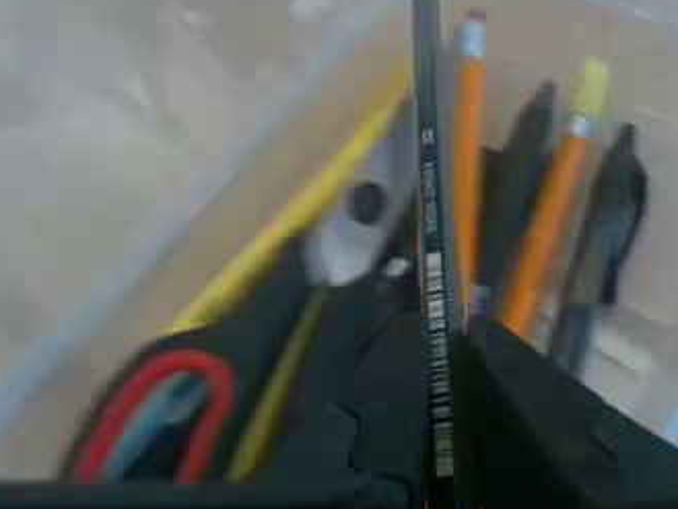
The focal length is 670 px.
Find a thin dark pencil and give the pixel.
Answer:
(429,186)

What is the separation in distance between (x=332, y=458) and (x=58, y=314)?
0.167 m

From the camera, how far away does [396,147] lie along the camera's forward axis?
200mm

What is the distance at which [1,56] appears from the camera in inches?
10.84

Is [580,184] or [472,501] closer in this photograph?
[472,501]

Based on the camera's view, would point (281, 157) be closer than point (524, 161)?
No

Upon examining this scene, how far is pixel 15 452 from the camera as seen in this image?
0.187 metres

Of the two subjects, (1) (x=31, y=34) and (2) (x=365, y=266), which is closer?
(2) (x=365, y=266)

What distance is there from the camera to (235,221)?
20.8 cm

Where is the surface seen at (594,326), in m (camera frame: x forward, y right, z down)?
(0.164, 0.065, 0.018)

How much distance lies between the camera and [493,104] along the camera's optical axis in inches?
8.18

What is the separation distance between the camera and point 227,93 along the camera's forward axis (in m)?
0.237

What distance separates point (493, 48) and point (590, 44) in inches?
1.24

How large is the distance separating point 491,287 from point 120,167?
5.27 inches

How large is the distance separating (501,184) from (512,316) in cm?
4.0

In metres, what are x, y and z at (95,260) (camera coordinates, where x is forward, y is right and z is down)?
(0.213, -0.075, 0.002)

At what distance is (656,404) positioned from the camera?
15.4cm

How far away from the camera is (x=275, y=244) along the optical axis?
19.6 centimetres
